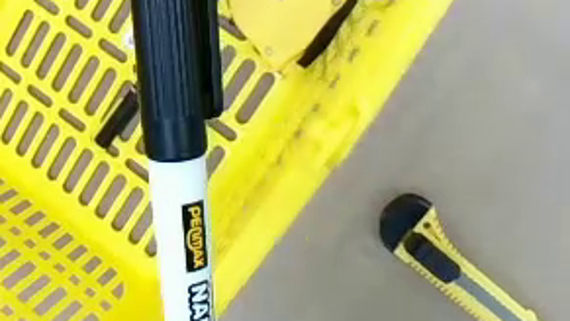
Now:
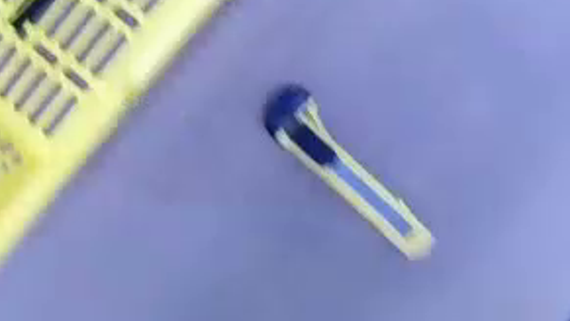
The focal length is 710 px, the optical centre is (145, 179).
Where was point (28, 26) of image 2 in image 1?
[118, 142]
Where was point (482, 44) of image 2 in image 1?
out of view
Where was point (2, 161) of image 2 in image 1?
[102, 298]
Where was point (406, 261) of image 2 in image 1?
out of view
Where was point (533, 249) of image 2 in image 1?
out of view
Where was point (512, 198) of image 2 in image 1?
out of view
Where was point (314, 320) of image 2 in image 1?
out of view
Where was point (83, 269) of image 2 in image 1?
out of view
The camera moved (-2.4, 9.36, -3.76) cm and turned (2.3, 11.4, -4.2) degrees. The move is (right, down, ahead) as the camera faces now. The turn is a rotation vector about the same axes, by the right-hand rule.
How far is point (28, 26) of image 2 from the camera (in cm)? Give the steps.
Same point in image 1: (118, 142)
Lens distortion: small
With the camera's turn undone = (118, 142) rotated by (-2.3, -11.4, 4.2) degrees = (-24, 163)
Disparity in y = 163 - 26 = 137 px
Pixels from centre = 163 - 179 = -16 px
Depth = (focal length * move down - pixels from centre * move ahead) / disparity = (710 * 9.36 - (-16) * (-3.76)) / 137 = (6645.6 - 60.16) / 137 = 6585.44 / 137 = 48.1 cm
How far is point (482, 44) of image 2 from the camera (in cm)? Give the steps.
Same point in image 1: out of view, so can't triangulate
Depth by eye ~ 42.8 cm
